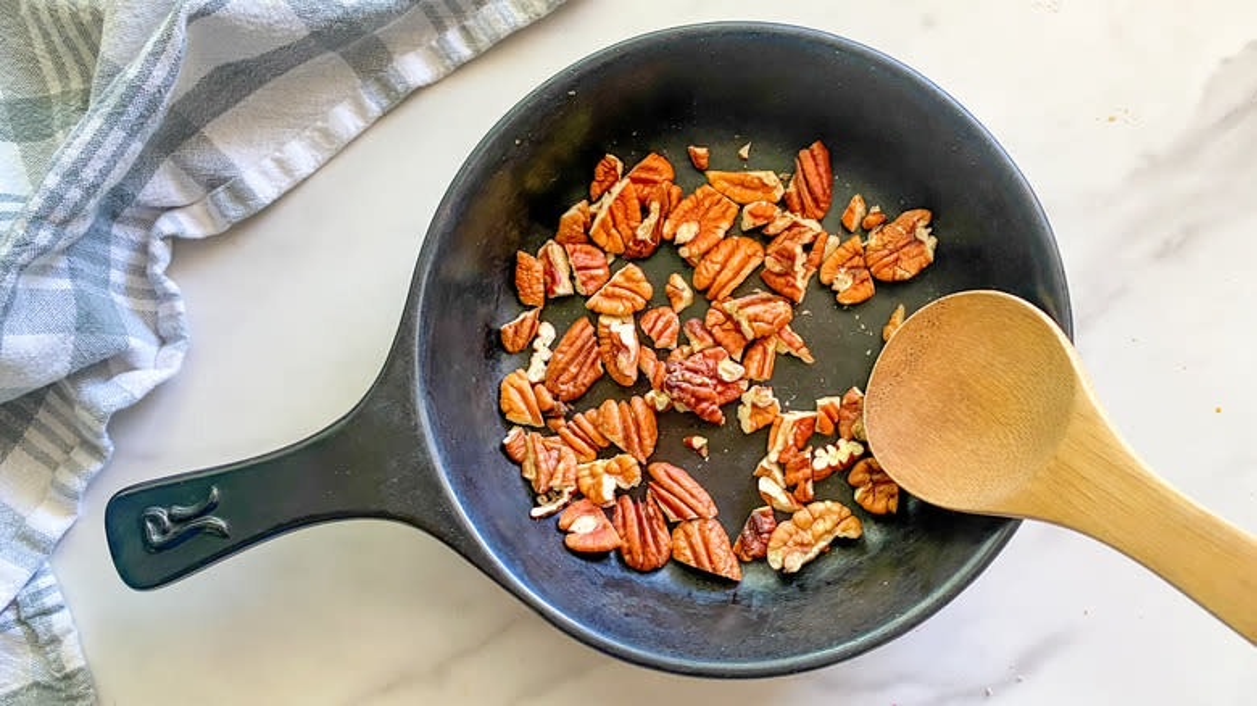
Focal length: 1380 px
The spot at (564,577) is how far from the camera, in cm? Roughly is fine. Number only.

46

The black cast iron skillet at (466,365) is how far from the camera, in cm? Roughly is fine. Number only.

47

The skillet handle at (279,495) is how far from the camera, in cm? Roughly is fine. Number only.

42

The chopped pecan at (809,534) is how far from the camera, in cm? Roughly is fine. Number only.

47

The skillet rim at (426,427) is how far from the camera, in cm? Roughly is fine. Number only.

43

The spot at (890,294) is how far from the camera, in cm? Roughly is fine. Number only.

49

